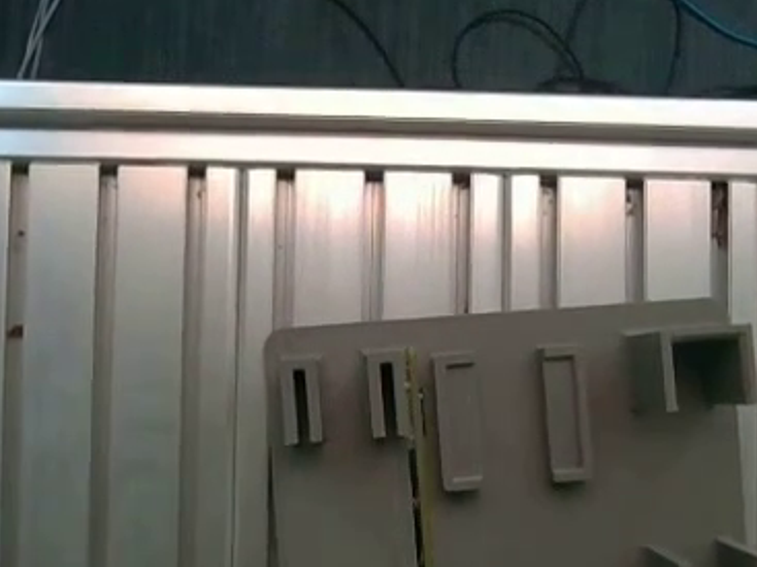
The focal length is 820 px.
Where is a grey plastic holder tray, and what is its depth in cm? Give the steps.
Location: (582, 440)
Opposite edges: (278, 543), (744, 523)
Apparent size = sqrt((744 - 278)^2 + (543 - 523)^2) = 466 px
Actual size: about 20.6 cm
Distance = focal length * actual size / apparent size = 820 * 20.6 / 466 = 36.2 cm
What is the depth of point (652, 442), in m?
0.361
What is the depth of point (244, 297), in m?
0.367
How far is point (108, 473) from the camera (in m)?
0.362
